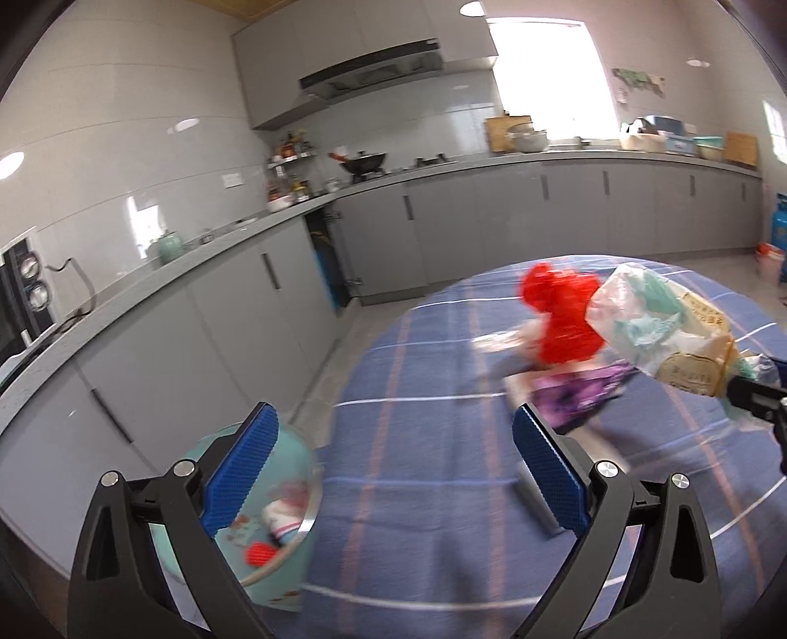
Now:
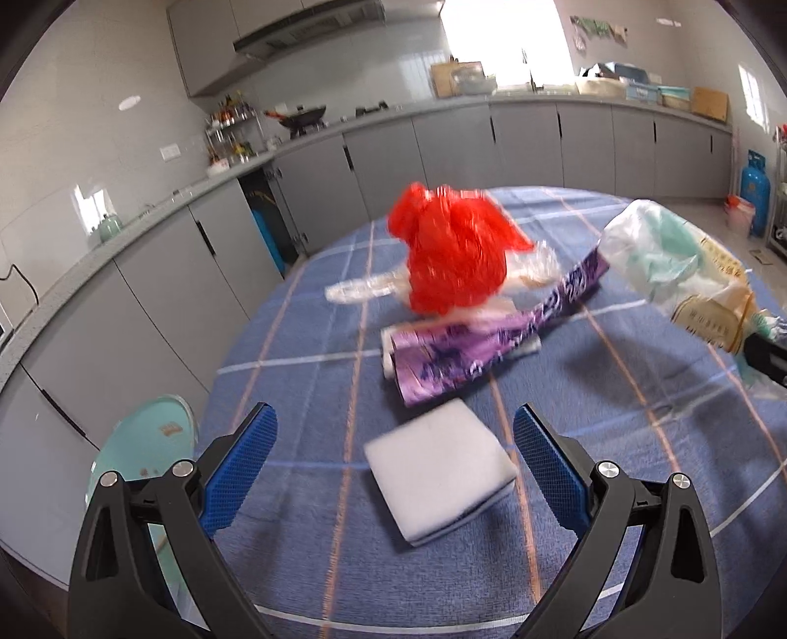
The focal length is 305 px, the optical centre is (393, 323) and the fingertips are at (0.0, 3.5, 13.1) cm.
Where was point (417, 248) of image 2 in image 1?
[557, 316]
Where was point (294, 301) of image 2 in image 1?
[410, 347]
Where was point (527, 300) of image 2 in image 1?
[611, 356]
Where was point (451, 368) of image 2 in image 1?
[568, 406]
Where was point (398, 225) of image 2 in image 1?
[528, 295]
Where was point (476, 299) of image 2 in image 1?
[586, 354]
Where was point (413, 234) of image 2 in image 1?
[550, 304]
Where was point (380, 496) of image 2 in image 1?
[534, 502]
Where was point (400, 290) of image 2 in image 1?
[521, 345]
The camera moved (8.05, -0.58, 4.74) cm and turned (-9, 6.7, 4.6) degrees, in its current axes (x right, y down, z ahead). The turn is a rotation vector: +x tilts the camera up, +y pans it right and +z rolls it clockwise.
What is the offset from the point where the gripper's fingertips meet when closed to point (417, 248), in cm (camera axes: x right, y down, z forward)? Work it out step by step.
In image 1: (557, 316)
Lens distortion: too large to triangulate
Depth by eye ~ 16.3 cm
Right of the camera = (x - centre x) * depth / focal length = (417 - 393) * 16.3 / 305 = 1.3 cm
Down from the camera = (y - centre y) * depth / focal length = (248 - 323) * 16.3 / 305 = -4.0 cm
From the fingertips = (right, down, depth) - fingertips = (1.3, -4.0, 16.3) - (0.0, 3.5, 13.1) = (1.3, -7.5, 3.2) cm
Would the fingertips close on that exact spot? no
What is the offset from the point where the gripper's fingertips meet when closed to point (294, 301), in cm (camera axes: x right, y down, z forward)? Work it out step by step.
In image 1: (410, 347)
Lens distortion: small
With the camera's turn undone = (410, 347) rotated by (9, -6.7, -4.6) degrees = (374, 299)
Parallax in x = 374 - 294 = 80 px
Pixels from centre = 374 - 393 = -19 px
Depth = (focal length * move right - pixels from centre * move ahead) / parallax = (305 * 8.05 - (-19) * 4.74) / 80 = (2455.25 - (-90.06)) / 80 = 2545.31 / 80 = 31.8 cm
Right of the camera ~ -10.8 cm
Down from the camera ~ -2.4 cm
From the fingertips = (right, down, depth) - fingertips = (-10.8, -2.4, 31.8) - (0.0, 3.5, 13.1) = (-10.8, -5.9, 18.7) cm
Would the fingertips close on that exact spot? no
